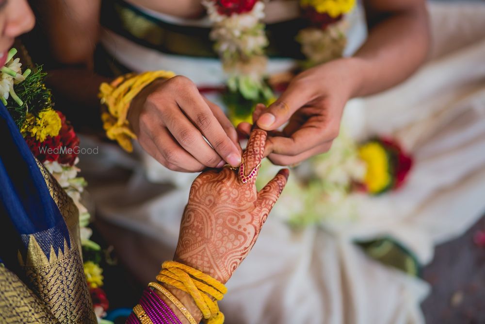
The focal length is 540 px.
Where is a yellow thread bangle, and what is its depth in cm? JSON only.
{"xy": [122, 104], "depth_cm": 70.1}
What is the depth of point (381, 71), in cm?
83.9
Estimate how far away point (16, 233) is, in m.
0.567
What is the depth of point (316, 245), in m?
0.985
